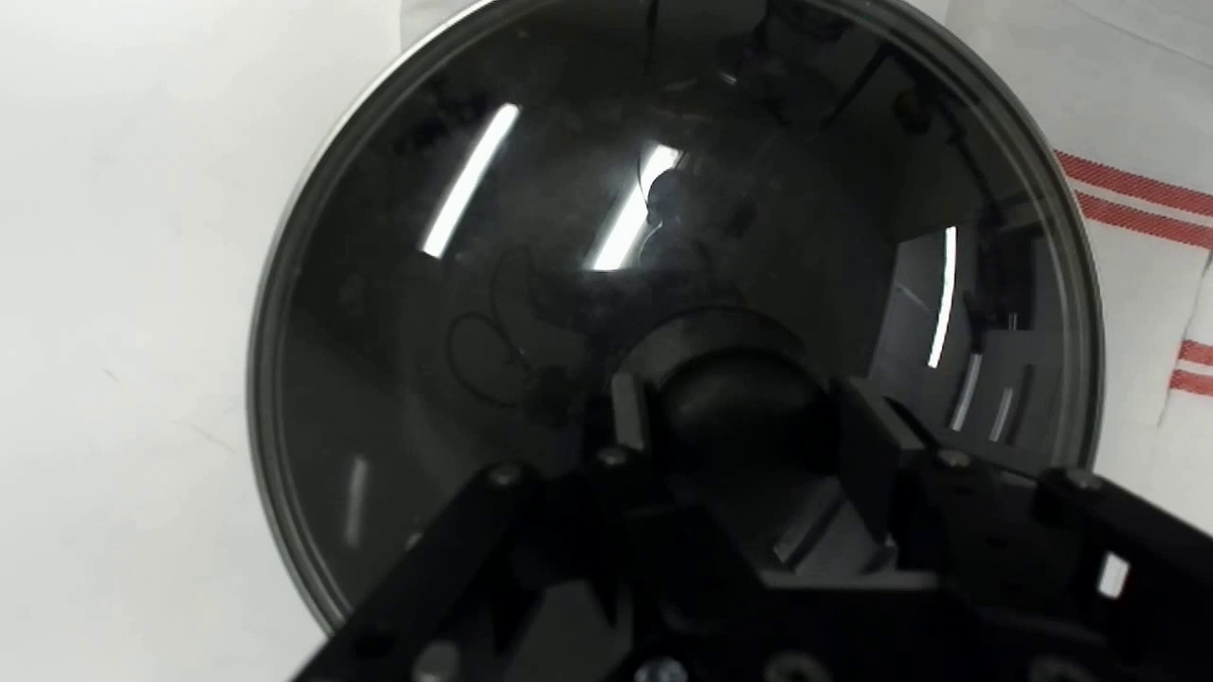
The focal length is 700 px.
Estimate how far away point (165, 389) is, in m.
0.305
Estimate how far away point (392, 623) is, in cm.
8.6
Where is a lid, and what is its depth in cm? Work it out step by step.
Position in the image: (621, 176)
Edges: (252, 348), (1059, 174)
Span in the image = √((1059 - 252)² + (348 - 174)²) = 826 px
Physical span ≈ 24.4 cm
Depth = focal length · physical span / span in the image = 700 · 24.4 / 826 = 20.7 cm
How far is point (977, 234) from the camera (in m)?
0.222
